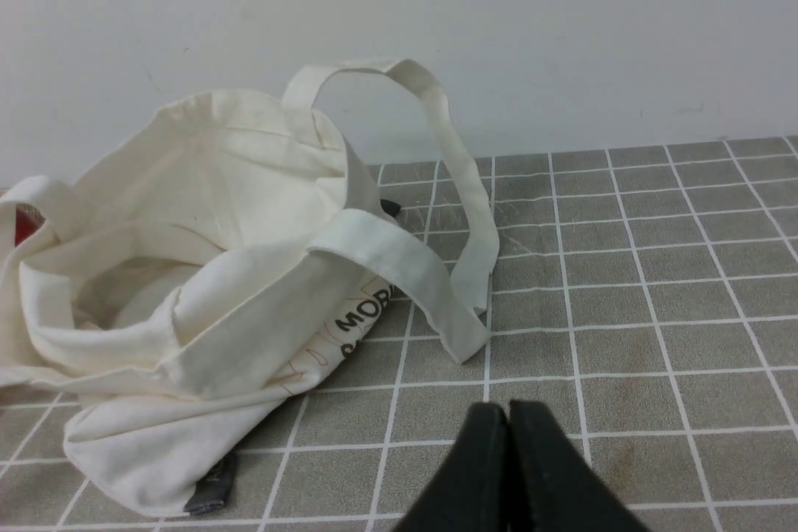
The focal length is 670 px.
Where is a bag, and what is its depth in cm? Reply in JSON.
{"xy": [183, 295], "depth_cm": 32.5}
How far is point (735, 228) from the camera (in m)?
0.461
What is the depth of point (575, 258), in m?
0.452
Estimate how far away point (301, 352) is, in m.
0.355
